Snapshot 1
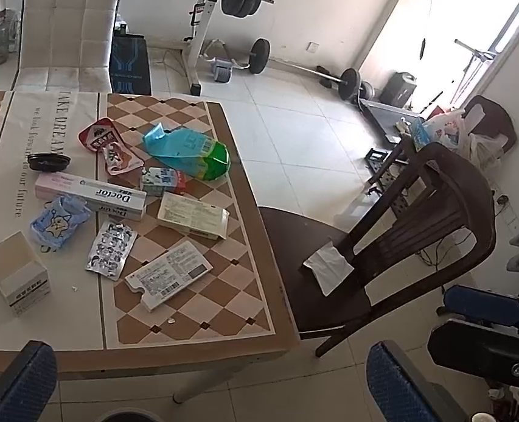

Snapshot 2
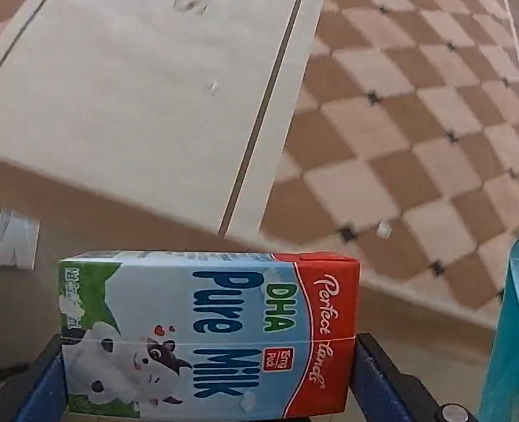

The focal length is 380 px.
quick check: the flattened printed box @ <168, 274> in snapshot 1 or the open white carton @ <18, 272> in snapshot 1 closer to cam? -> the open white carton
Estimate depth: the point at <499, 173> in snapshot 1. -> 194.1 cm
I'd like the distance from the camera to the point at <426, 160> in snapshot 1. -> 108.7 cm
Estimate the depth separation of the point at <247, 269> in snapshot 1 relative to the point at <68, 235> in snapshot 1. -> 12.6 cm
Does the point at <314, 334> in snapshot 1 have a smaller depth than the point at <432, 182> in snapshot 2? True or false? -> false
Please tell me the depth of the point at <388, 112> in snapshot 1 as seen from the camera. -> 313.1 cm
